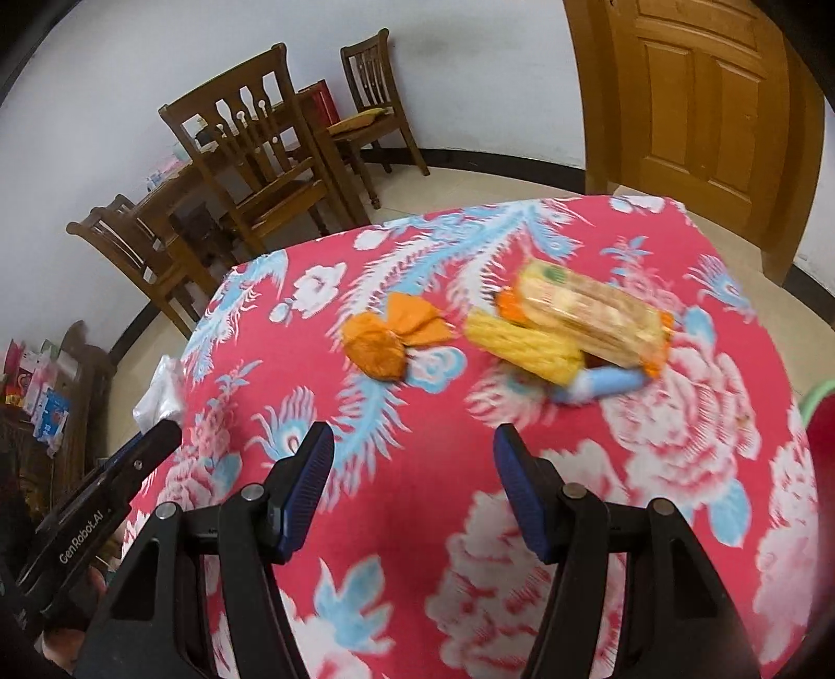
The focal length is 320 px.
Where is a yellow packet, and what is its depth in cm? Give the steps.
Pixel: (522, 340)
Endpoints: (516, 366), (530, 328)
Span in pixels = sqrt((530 - 516)^2 + (366 - 328)^2) = 40 px
Physical span: about 1.7 cm
Depth = focal length * physical span / span in pixels = 320 * 1.7 / 40 = 13.6 cm
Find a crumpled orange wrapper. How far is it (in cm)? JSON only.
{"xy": [392, 335], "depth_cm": 20.9}
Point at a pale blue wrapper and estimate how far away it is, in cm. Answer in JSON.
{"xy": [600, 384], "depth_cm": 14.6}
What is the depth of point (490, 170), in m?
1.455
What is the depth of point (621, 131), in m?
0.940
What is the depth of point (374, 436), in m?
0.185
